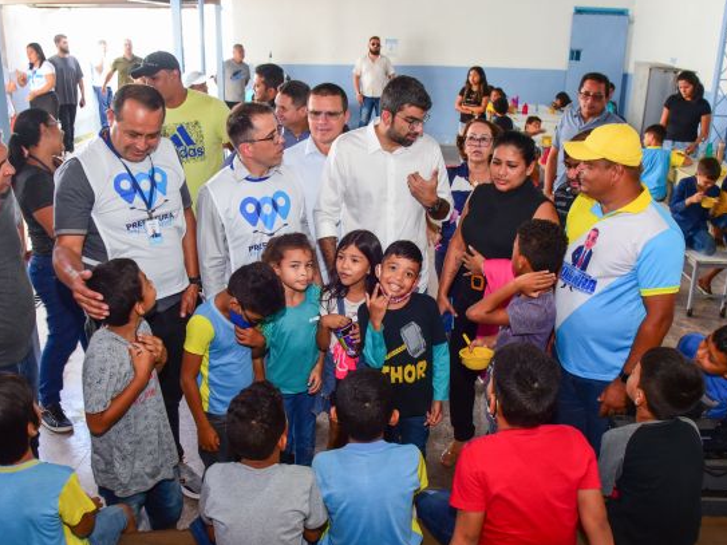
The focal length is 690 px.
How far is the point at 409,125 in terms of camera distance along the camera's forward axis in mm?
3053

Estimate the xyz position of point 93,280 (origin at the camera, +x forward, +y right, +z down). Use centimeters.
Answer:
(221, -87, 3)

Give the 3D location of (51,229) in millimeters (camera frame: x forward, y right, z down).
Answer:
(3154, -1428, -197)

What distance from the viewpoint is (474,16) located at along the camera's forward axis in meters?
12.6

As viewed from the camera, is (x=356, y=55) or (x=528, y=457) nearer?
(x=528, y=457)

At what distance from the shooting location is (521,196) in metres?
3.05

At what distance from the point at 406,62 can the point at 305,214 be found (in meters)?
10.9

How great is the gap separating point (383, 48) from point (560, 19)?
10.8 ft

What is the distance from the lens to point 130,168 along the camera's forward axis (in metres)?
2.76

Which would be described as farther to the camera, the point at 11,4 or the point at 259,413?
the point at 11,4

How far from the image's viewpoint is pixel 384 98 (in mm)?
3106

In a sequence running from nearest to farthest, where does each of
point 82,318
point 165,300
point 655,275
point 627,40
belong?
point 655,275 → point 165,300 → point 82,318 → point 627,40

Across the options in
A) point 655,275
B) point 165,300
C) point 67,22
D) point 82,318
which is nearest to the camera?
point 655,275

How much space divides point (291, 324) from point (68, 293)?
1.24m

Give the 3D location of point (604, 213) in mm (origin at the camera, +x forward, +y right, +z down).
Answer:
(2604, 905, -222)

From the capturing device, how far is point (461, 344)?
339cm

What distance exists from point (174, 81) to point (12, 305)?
1.52 m

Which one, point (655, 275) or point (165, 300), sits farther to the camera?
point (165, 300)

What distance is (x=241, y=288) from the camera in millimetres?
2305

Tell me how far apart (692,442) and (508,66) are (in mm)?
11576

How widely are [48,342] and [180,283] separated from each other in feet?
3.22

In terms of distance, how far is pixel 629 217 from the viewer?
249cm

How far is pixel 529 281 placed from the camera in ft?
8.58
